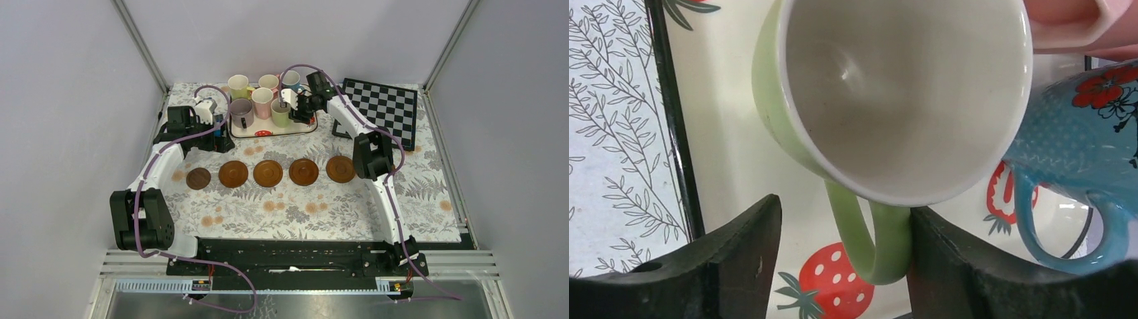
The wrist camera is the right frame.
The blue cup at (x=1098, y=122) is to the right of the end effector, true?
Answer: Yes
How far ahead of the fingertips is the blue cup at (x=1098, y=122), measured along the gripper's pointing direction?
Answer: 3.1 cm
